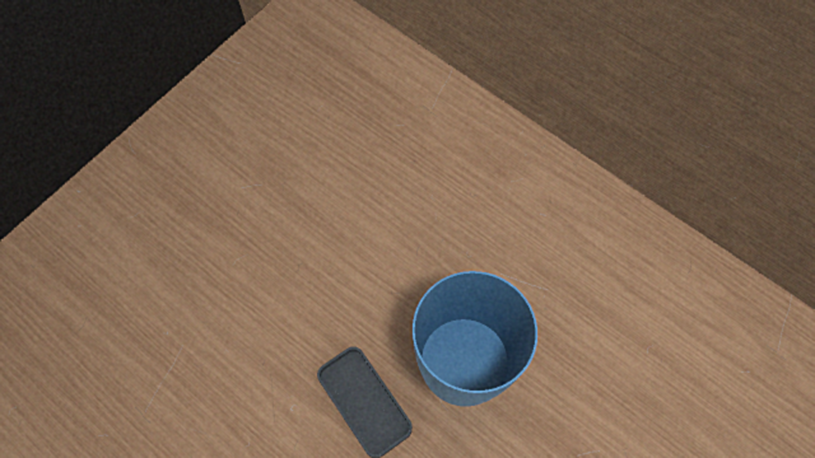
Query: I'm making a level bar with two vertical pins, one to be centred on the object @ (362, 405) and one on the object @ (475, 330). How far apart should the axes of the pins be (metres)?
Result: 0.082
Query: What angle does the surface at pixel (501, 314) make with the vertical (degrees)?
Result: 5
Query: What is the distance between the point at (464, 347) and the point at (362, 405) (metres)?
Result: 0.089
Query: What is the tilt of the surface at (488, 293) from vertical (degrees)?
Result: 3
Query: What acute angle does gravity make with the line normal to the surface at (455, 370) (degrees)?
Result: 0
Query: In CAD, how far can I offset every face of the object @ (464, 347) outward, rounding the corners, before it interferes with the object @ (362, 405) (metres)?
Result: 0.025
